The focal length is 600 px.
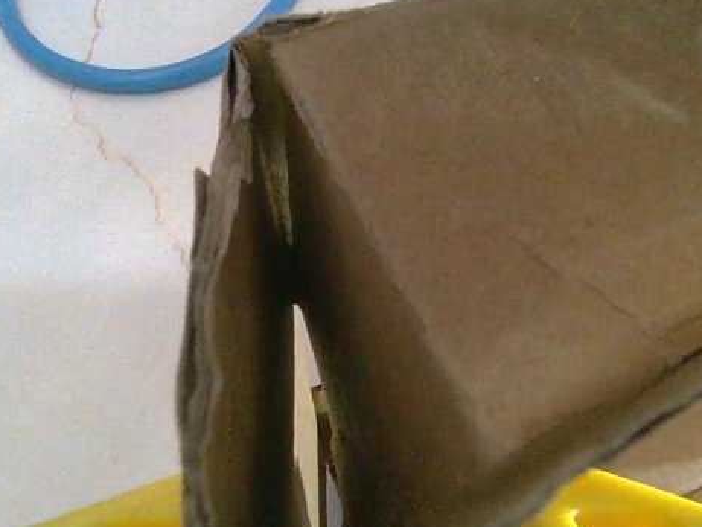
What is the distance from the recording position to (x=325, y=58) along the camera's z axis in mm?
62

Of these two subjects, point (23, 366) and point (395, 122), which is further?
point (23, 366)

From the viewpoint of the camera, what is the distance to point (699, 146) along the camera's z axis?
0.062 m

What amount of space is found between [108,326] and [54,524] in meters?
0.141

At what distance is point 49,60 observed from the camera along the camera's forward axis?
0.240 meters

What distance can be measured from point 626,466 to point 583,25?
0.535ft

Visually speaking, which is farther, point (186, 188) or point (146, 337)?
point (186, 188)

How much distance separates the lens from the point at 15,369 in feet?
0.642

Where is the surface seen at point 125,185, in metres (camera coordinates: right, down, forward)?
(-0.084, -0.029, 0.227)

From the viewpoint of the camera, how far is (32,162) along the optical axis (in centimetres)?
22.7

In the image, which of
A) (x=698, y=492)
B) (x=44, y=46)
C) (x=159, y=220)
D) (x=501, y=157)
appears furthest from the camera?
(x=44, y=46)

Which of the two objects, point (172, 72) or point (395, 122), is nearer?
point (395, 122)

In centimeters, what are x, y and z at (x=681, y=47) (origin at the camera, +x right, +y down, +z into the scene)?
(4.0, -2.6, 6.9)

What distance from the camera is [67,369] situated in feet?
0.647

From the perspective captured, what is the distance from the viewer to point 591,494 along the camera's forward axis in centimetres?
7.3

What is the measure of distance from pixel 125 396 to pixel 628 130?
0.177 meters

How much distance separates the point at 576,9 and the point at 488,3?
11mm

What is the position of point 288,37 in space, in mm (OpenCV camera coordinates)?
(-7, -24, 63)

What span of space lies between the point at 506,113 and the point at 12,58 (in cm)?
24.8

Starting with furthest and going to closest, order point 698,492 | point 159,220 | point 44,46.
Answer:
point 44,46 → point 159,220 → point 698,492

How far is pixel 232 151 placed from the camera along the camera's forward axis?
64 mm

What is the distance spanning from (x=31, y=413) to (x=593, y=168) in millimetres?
189

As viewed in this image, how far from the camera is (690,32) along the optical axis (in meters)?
0.070
